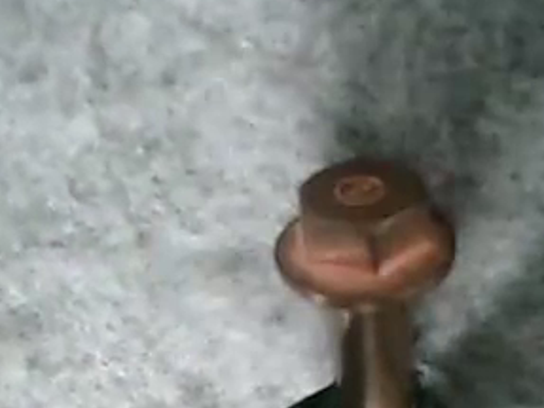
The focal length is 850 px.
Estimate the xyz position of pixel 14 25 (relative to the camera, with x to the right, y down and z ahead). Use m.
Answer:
(-0.031, -0.021, 0.113)

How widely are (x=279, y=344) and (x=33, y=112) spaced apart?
44mm

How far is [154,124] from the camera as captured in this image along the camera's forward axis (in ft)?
0.360

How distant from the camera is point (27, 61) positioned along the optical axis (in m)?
0.114

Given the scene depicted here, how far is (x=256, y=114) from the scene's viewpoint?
10.3 cm

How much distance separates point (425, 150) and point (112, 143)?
0.042 meters

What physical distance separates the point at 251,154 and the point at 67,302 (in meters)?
0.043

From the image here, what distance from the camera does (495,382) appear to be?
0.104 meters

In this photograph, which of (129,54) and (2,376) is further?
(2,376)

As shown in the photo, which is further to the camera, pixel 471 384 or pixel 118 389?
pixel 118 389

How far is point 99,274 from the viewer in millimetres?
125

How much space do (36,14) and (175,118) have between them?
20mm

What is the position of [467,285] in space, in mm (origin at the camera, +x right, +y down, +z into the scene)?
(23, 10, 100)

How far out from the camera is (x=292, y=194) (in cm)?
10.5

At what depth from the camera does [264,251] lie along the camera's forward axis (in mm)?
111

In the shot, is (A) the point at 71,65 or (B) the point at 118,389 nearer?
(A) the point at 71,65

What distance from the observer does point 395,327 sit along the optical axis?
100 millimetres
